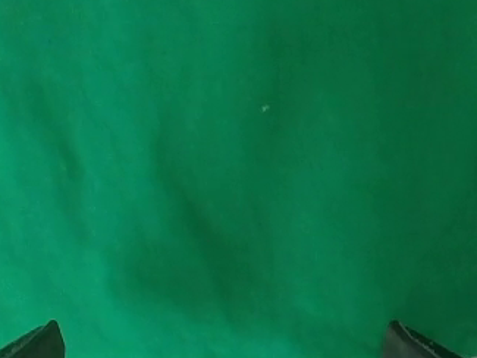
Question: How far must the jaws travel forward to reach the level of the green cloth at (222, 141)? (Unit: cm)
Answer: 4 cm

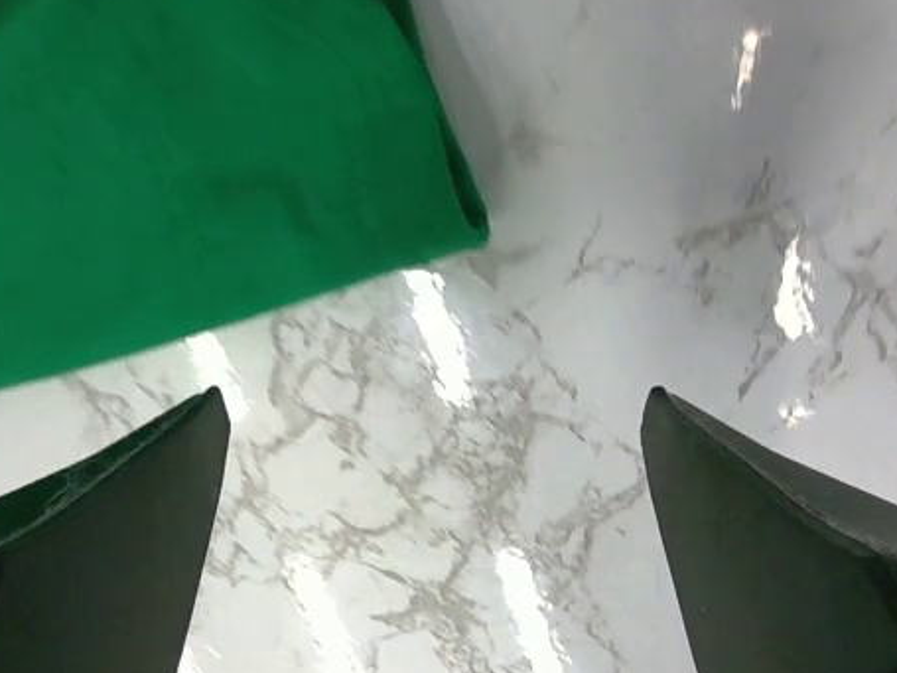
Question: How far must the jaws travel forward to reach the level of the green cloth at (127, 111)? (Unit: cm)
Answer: 7 cm

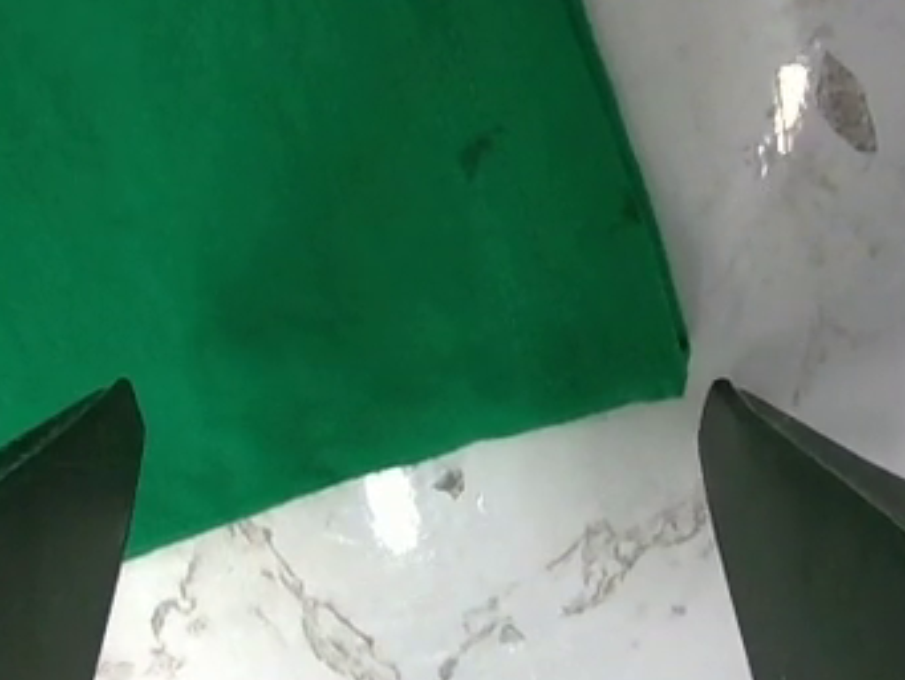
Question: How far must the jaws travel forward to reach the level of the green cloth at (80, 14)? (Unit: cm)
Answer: 5 cm

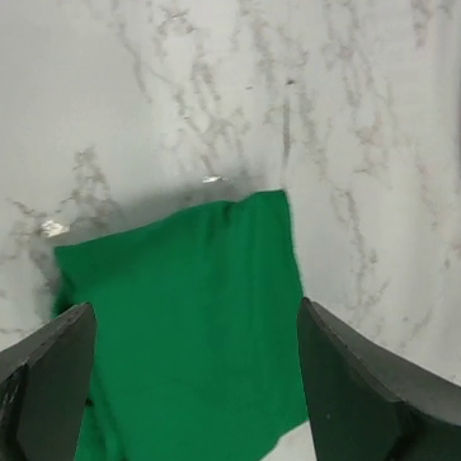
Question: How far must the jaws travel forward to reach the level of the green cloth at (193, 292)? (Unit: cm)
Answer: 9 cm

